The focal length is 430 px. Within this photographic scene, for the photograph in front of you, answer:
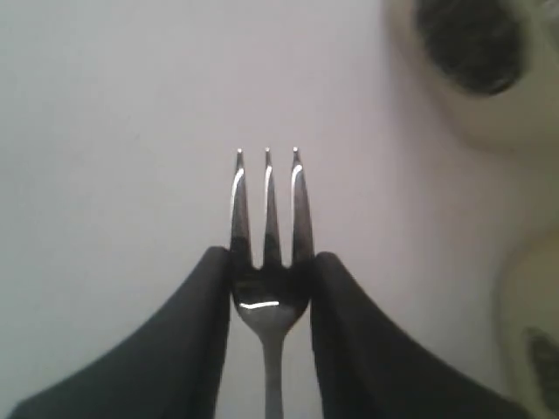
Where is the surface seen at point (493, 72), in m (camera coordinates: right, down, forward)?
(0.116, -0.064, 0.233)

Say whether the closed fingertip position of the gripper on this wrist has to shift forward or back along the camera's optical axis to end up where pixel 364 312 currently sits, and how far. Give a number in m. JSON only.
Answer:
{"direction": "back", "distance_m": 0.025}

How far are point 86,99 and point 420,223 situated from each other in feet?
0.738

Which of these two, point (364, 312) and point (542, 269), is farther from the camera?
point (542, 269)

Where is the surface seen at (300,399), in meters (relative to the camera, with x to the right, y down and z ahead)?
(0.013, 0.123, 0.256)

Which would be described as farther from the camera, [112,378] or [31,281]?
[31,281]

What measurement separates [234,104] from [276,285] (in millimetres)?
176

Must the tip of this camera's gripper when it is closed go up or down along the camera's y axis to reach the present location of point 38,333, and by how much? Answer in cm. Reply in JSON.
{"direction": "down", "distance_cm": 4.4}

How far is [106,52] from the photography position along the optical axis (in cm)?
25.9

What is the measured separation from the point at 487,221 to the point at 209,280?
0.254 meters

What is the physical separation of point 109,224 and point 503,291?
0.260 meters

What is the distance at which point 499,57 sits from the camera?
22.5 centimetres

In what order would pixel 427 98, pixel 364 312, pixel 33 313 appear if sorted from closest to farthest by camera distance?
pixel 364 312
pixel 33 313
pixel 427 98

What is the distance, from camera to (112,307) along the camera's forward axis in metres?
0.241

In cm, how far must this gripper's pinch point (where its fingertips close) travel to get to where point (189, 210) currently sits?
14.9

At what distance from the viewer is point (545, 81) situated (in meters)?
0.212

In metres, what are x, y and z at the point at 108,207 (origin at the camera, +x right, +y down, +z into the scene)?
(-0.097, 0.009, 0.248)

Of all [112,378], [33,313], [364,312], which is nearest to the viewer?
[112,378]

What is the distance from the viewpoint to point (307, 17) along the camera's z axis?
0.956 feet

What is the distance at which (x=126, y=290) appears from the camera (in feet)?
0.801

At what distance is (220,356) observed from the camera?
4.17 inches

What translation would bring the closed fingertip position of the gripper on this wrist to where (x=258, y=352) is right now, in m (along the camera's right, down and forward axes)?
(-0.011, 0.063, 0.135)

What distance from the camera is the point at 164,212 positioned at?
25.5 cm

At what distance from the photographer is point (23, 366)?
22.7 cm

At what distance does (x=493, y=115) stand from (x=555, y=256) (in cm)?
9.9

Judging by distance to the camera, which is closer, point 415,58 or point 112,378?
point 112,378
